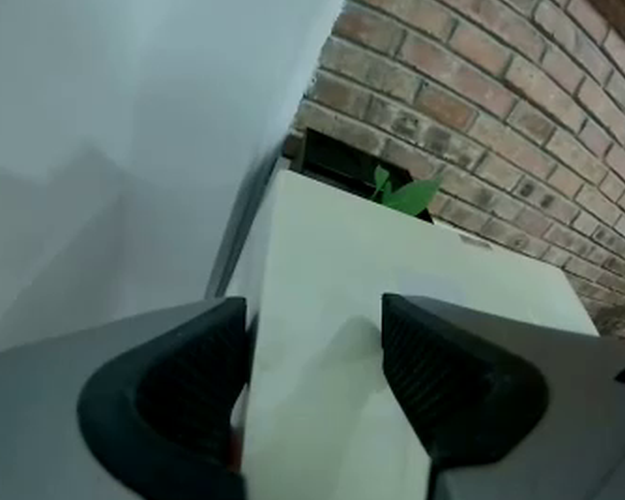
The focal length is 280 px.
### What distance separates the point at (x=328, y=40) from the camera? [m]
Somewhere near 0.368 meters.

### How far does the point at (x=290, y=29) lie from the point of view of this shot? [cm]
Its depth is about 20.7 centimeters.

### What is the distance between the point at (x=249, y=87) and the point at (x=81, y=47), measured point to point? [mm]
About 171 millimeters, straight-line.

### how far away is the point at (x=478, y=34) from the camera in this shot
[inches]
It's about 13.3 inches away.

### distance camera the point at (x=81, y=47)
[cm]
Approximately 17.0 centimeters.

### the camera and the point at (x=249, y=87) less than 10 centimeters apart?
No

